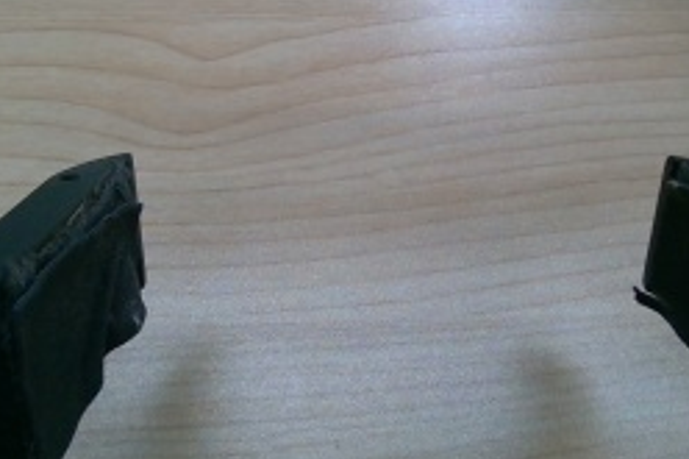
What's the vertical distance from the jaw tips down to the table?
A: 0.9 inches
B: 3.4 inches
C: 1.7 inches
A
